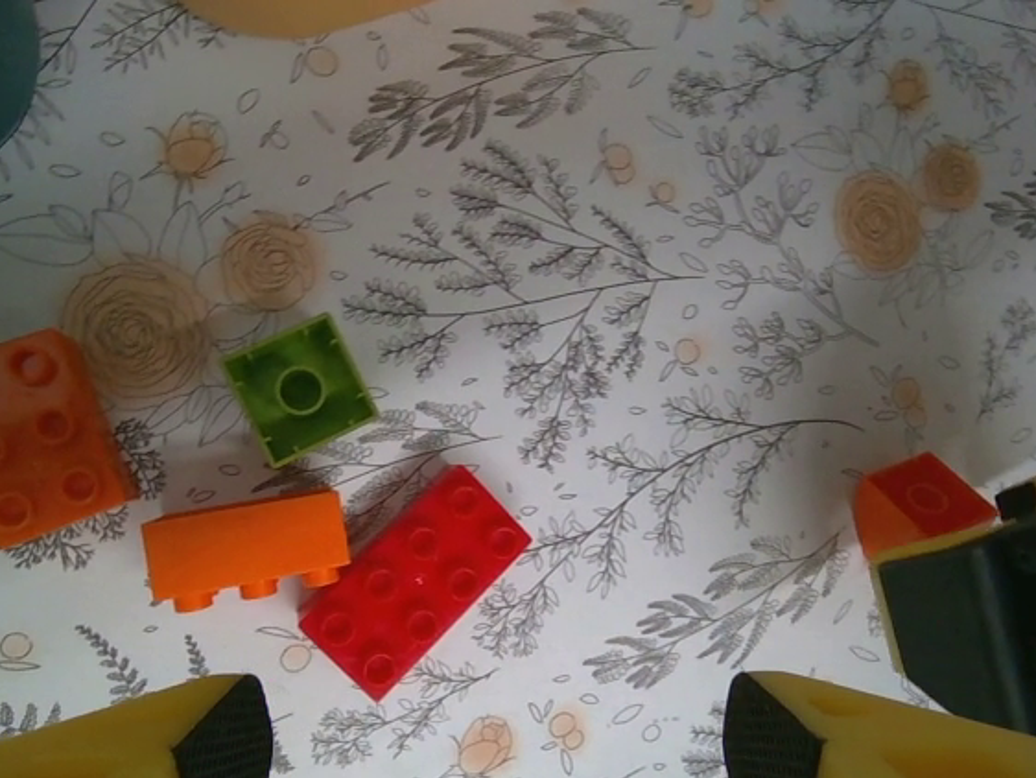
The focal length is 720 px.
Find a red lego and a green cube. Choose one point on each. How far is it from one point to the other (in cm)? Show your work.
Red lego: at (424, 572), depth ≈ 20.0 cm
Green cube: at (297, 382), depth ≈ 19.1 cm
Difference in the image plane ≈ 6.2 cm
Depth difference = 20.0 − 19.1 = 0.9 cm
Straight-line distance = √(difference in the image plane² + depth difference²) = √(6.2² + 0.9²) = 6.3 cm
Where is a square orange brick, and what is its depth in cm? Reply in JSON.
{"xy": [23, 423], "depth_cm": 17.5}
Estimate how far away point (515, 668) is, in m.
0.227
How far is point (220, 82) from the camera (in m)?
0.208
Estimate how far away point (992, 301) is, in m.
0.282
